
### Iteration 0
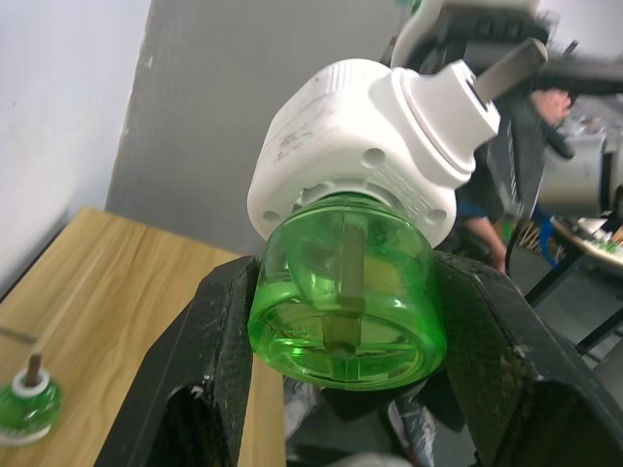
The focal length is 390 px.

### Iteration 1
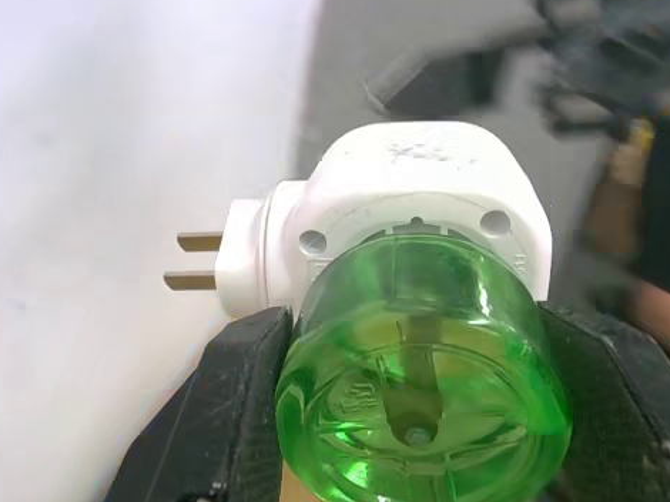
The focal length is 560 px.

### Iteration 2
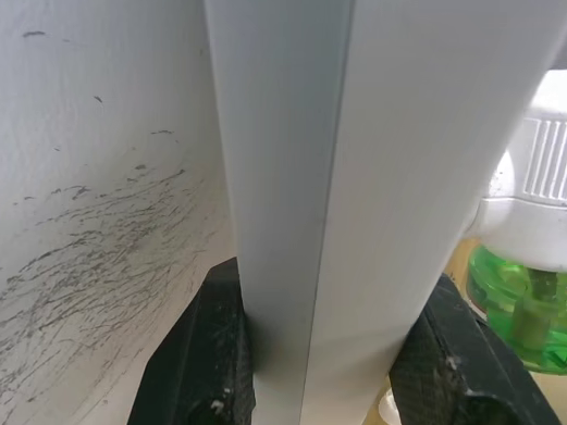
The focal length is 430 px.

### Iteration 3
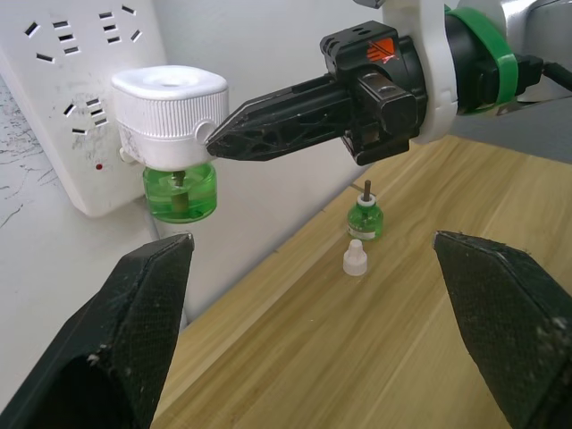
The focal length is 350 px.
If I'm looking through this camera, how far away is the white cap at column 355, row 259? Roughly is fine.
404 millimetres
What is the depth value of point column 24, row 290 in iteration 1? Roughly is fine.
261 millimetres
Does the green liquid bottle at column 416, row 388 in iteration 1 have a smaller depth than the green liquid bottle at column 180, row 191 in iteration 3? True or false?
true
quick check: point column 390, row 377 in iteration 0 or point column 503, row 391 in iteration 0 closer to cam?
point column 503, row 391 in iteration 0
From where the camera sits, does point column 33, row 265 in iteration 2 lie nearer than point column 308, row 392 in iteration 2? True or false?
false
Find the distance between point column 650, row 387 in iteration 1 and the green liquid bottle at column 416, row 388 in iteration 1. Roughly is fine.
31 millimetres
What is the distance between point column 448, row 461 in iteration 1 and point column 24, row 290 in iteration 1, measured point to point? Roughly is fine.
236 millimetres
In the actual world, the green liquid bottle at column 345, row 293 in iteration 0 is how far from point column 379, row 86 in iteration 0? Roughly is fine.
55 millimetres
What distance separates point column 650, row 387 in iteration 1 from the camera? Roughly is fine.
64 millimetres
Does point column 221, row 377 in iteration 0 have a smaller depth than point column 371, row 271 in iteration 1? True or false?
true
